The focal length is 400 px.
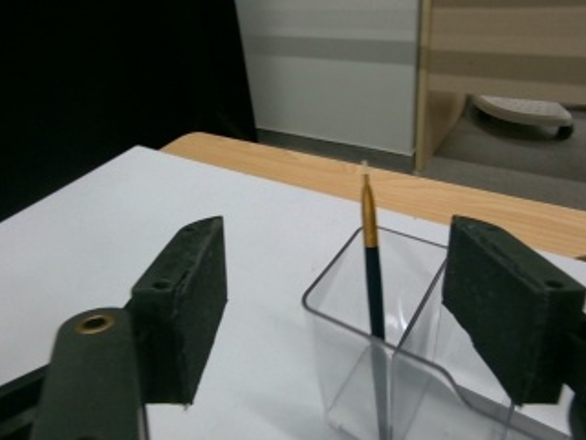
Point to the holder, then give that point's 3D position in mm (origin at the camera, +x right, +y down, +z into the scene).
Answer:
(345, 367), at (23, 64, 171)

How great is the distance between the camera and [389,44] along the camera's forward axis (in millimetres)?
1280

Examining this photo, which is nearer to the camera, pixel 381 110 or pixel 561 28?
pixel 561 28

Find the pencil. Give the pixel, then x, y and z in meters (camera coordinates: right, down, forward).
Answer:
(370, 275), at (0.036, 0.026, 0.184)

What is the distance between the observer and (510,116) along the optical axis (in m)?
1.560

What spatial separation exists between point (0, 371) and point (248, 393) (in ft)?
0.599

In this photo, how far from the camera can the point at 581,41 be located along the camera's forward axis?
102.2cm

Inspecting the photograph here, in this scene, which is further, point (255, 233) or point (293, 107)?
point (293, 107)

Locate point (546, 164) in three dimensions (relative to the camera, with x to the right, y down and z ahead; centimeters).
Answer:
(91.7, -20.2, 141.0)

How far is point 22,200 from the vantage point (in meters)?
1.127

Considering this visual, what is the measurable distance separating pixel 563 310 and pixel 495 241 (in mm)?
22

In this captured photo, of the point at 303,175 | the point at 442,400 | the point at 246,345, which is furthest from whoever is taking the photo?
the point at 303,175

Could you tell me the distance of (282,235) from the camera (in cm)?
36.1

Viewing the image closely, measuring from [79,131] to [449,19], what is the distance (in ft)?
3.785

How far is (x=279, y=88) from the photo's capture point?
63.39 inches

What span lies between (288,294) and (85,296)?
172 mm

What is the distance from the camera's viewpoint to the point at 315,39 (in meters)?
1.406

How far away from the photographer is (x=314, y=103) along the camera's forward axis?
1559 mm

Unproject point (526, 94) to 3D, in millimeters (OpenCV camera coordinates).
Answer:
(699, -376, 1168)
